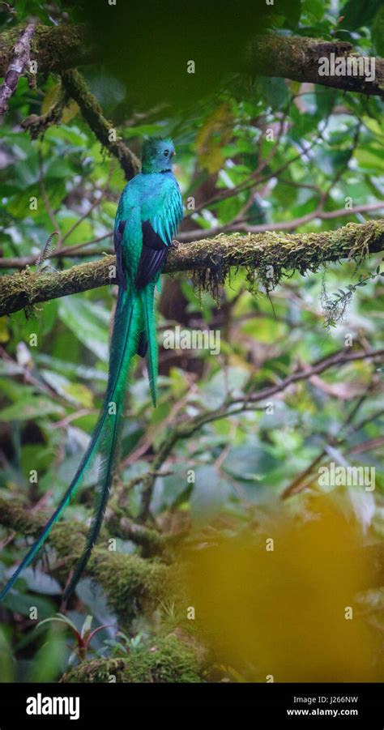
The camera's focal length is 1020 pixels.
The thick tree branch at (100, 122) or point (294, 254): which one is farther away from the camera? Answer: the thick tree branch at (100, 122)
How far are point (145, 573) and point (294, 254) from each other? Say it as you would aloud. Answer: seventy-three centimetres
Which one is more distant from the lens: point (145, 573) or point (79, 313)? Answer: point (79, 313)
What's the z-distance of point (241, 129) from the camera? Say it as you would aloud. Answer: two hundred thirty centimetres
